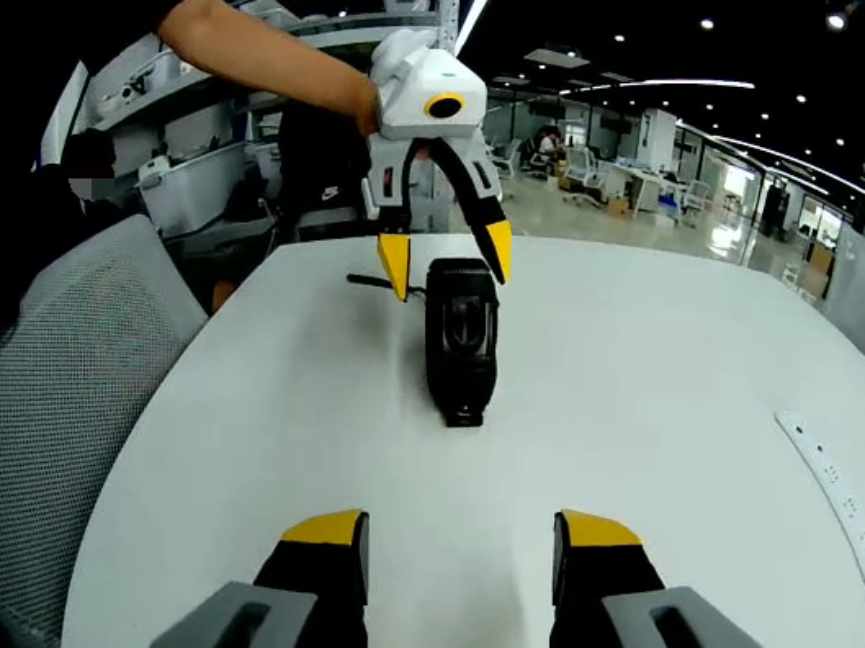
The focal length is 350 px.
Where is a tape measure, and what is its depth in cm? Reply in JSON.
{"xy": [460, 336], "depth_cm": 21.5}
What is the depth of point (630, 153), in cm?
469.7
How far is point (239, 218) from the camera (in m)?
1.041
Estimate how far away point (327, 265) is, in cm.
43.4
